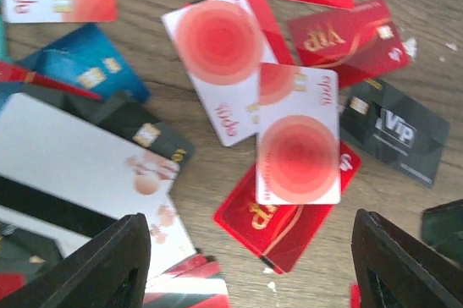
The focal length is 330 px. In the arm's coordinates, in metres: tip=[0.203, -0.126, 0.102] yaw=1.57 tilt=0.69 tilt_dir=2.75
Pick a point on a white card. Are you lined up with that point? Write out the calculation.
White card: at (297, 139)
Going straight down, the gripper lands at: (201, 206)
Error right in the image: about 0.059 m
Error up in the image: about 0.038 m
Image right, in the arm's axes = (cos(yaw), sin(yaw)) = (cos(1.57), sin(1.57)) = (0.001, 1.000)
Image up, in the arm's axes = (-sin(yaw), cos(yaw)) = (-1.000, 0.001)
Move = error right * image right + error up * image up = 0.059 * (0.001, 1.000) + 0.038 * (-1.000, 0.001) = (-0.038, 0.059) m
Target = tip + move = (0.203, -0.126) + (-0.038, 0.059) = (0.165, -0.067) m
Distance to move = sqrt((-0.038)^2 + 0.059^2) = 0.070 m
Lined up (within 0.02 m)? 0.070 >= 0.02, so no
